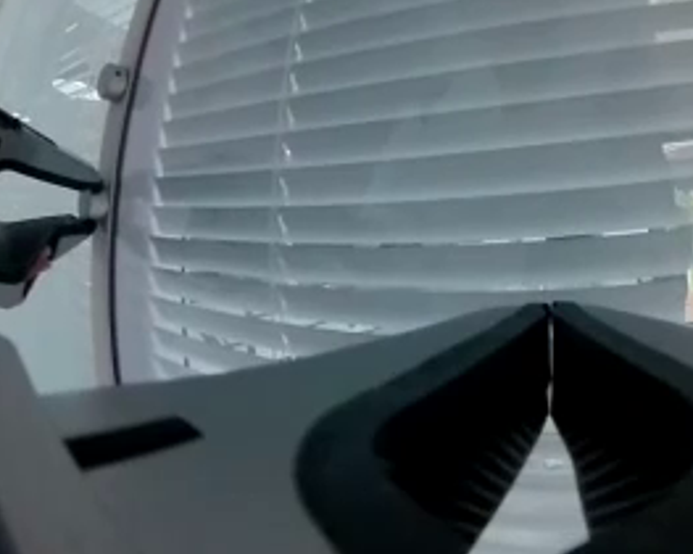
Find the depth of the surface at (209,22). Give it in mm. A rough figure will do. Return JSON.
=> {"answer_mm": 321}
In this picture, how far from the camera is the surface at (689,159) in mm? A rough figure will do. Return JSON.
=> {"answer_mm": 129}
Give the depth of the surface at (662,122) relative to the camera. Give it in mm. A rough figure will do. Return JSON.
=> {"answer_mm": 133}
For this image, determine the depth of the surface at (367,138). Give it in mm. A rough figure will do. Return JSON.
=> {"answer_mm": 230}
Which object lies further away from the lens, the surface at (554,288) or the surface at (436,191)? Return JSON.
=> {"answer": "surface at (436,191)"}
